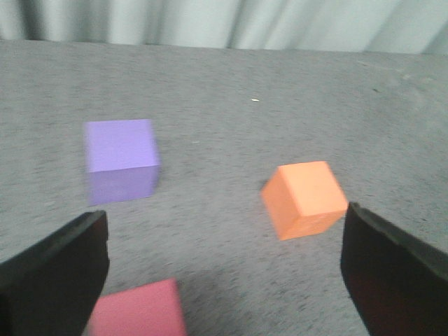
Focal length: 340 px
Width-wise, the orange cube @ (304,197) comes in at 83 mm.
